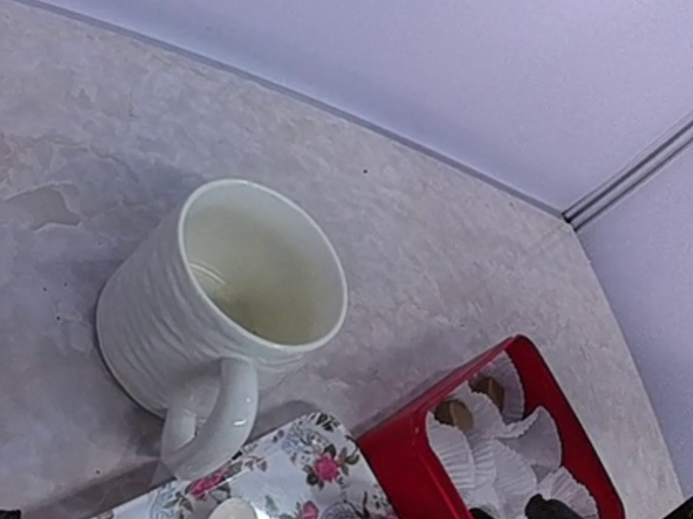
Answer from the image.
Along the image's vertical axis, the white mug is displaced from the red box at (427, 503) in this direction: up.
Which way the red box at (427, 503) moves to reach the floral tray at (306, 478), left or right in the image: left.
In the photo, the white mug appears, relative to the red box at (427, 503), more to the left.
